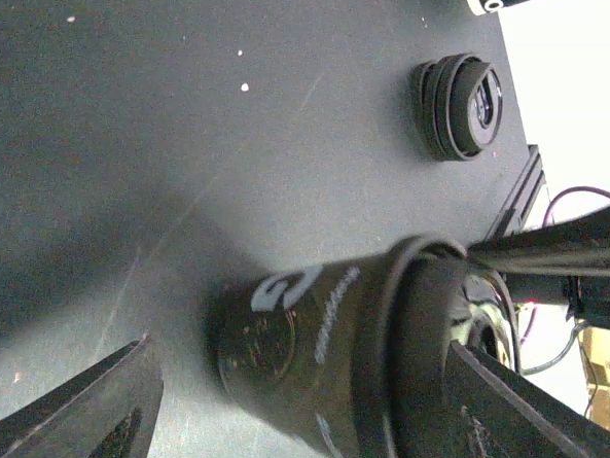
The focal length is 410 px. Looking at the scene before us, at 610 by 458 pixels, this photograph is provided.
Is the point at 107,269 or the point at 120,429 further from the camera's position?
the point at 107,269

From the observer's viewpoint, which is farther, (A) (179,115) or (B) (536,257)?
(A) (179,115)

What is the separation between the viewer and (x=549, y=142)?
0.636 meters

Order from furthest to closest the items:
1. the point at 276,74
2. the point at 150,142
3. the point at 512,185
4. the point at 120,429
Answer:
the point at 512,185 → the point at 276,74 → the point at 150,142 → the point at 120,429

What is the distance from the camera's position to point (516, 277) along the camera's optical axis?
16.03 inches

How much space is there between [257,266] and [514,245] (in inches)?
4.62

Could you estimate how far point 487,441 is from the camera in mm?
80

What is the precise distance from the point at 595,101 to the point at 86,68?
2.203 feet

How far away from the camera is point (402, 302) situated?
11.0cm

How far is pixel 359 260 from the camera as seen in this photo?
135 millimetres

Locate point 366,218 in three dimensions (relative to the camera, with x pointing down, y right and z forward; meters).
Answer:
(-0.007, 0.041, 0.271)

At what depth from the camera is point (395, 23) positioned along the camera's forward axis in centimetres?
32.2

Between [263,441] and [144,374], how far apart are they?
0.424 ft

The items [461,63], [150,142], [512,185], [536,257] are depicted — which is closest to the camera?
[536,257]

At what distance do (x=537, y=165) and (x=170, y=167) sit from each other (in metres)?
0.626

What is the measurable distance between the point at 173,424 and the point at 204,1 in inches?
7.31

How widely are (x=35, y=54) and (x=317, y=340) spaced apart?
0.433ft

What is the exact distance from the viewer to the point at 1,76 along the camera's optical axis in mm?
125

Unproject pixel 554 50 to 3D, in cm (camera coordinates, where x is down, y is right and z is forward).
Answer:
(-25.5, 35.9, 57.3)

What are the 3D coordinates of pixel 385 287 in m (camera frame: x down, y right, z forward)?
(0.016, 0.022, 0.110)

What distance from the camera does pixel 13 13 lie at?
0.421 feet

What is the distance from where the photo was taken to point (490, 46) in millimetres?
502

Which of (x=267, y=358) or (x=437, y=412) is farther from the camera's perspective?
(x=267, y=358)
